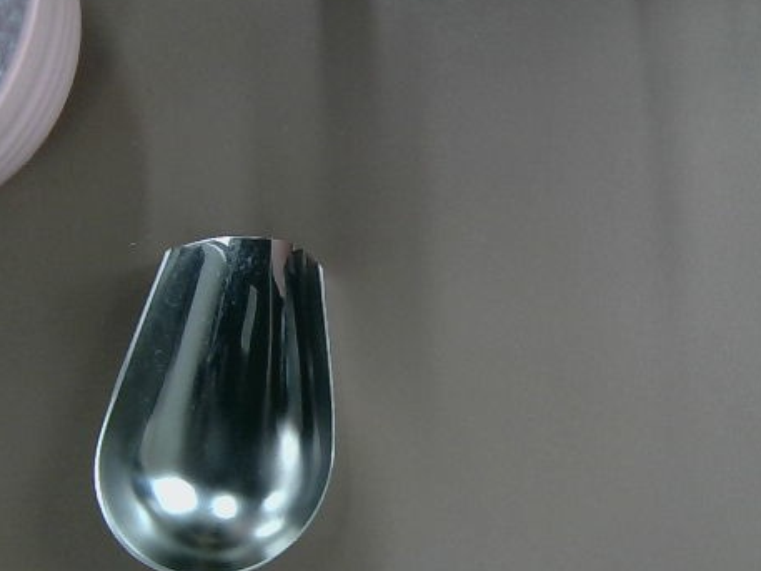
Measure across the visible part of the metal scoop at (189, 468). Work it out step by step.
Real span ≈ 9.5 cm
Edge pixels: (98, 440), (315, 509)
Span in the image = √((315 − 98)² + (509 − 440)²) = 228 px
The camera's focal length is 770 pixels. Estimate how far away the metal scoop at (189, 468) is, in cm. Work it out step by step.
Depth = focal length × real span / span in the image = 770 × 9.5 / 228 = 32.1 cm
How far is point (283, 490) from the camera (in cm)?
33.2
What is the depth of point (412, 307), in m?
0.363
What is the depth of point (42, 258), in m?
0.361
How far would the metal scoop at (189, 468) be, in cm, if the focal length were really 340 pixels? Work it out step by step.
Depth = focal length × real span / span in the image = 340 × 9.5 / 228 = 14.2 cm
